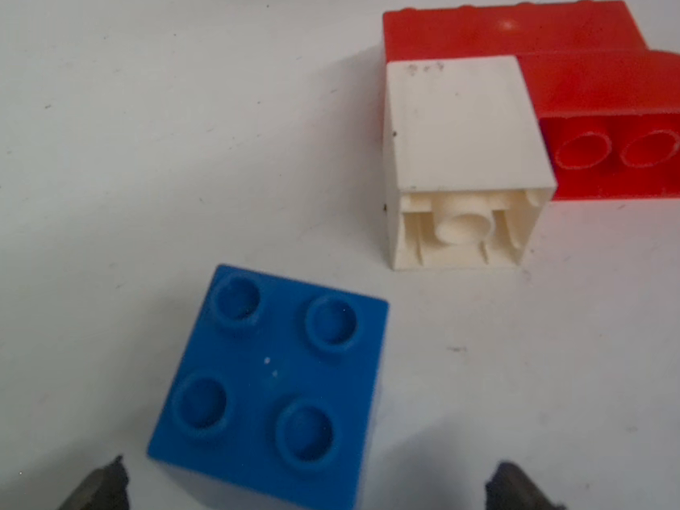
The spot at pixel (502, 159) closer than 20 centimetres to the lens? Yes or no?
Yes
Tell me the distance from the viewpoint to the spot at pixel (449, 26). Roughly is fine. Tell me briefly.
Roughly 14 centimetres from the viewpoint.
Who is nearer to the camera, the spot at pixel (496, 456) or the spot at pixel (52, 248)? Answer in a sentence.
I'd say the spot at pixel (496, 456).
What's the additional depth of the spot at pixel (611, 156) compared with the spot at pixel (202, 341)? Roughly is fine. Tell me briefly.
4 centimetres farther.
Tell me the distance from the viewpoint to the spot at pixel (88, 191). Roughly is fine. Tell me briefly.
Looks like 16 centimetres.
